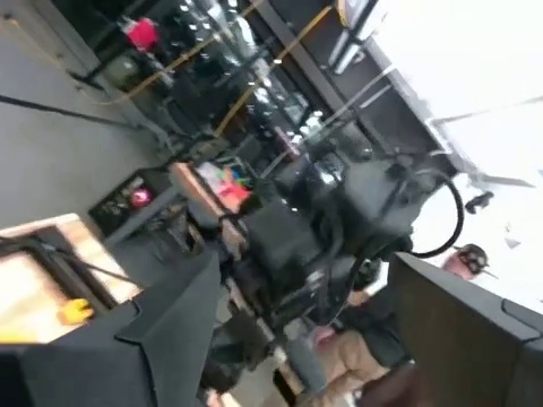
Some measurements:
**Measure the straight-line distance from the surface at column 197, row 343 to the surface at column 489, row 202.
1) 445.8 centimeters
2) 305.0 centimeters**
1) 445.8 centimeters

**Measure the straight-line distance from the surface at column 507, row 249 to the surface at column 468, row 353.
1) 1885.0 centimeters
2) 1168.7 centimeters
3) 724.6 centimeters
4) 449.2 centimeters**
4) 449.2 centimeters

**Measure the straight-line distance from the surface at column 95, row 301 to the surface at column 468, row 317.
1) 45.8 centimeters
2) 69.5 centimeters**
2) 69.5 centimeters

**Report the depth value at the surface at column 468, row 317.
1) 4.4 centimeters
2) 6.9 centimeters
3) 2.8 centimeters**
2) 6.9 centimeters

**quick check: the surface at column 468, row 353 or the surface at column 507, row 249 closer to cam?
1) the surface at column 468, row 353
2) the surface at column 507, row 249**
1) the surface at column 468, row 353

